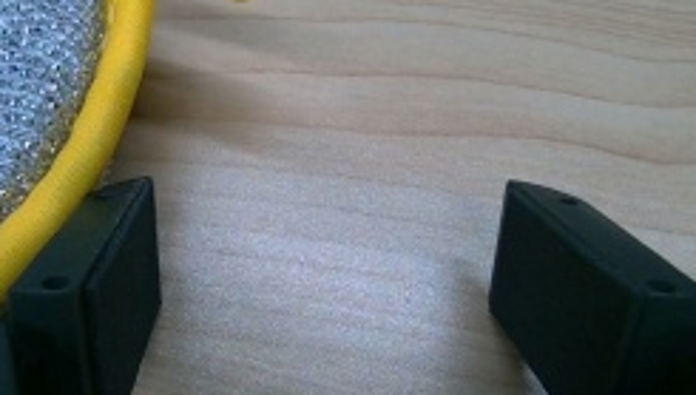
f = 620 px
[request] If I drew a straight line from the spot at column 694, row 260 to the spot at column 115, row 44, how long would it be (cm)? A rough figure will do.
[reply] 11 centimeters
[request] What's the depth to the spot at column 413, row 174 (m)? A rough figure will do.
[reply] 0.12 meters
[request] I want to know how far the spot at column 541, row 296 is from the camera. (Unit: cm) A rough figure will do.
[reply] 9 centimeters
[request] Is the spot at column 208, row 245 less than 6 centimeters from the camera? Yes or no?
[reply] no
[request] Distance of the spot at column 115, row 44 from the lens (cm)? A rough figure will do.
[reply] 10 centimeters
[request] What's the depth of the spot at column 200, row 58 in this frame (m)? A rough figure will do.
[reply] 0.13 meters
